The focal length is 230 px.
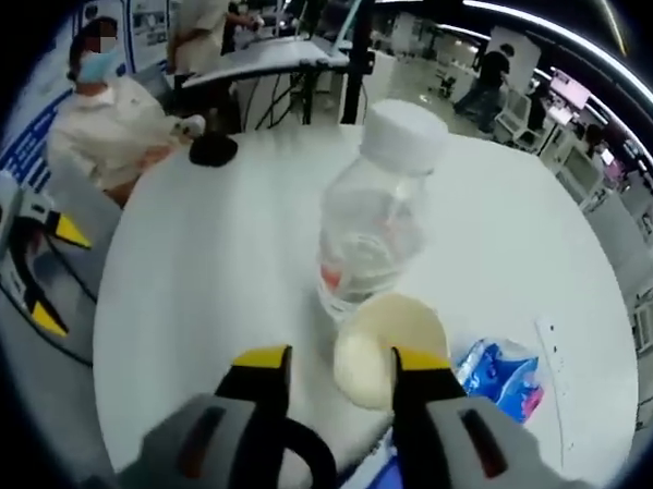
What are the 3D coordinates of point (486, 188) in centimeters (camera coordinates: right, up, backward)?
(29.9, 10.6, -34.3)

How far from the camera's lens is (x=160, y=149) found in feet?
1.110

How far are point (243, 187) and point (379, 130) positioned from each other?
0.265 metres

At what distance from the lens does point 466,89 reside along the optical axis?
2590 mm

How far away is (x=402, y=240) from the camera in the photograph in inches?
4.06

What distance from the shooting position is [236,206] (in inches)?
10.79

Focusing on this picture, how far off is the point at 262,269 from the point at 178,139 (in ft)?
2.248

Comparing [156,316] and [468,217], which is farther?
[468,217]

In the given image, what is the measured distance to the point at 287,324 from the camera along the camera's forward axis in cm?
19.7

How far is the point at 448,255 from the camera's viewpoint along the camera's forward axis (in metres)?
0.251

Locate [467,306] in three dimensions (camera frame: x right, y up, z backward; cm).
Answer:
(15.6, -6.9, -21.3)

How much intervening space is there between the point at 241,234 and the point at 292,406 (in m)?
0.188

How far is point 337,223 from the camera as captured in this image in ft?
0.358

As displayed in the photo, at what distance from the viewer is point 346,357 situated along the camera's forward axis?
115 mm

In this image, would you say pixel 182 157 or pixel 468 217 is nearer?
pixel 468 217

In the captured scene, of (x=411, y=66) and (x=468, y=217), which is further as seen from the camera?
(x=411, y=66)

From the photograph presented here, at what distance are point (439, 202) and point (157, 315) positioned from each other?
393mm

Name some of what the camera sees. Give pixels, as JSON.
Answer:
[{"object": "small cream paper cup", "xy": [386, 347]}, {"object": "clear plastic bottle", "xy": [375, 228]}]
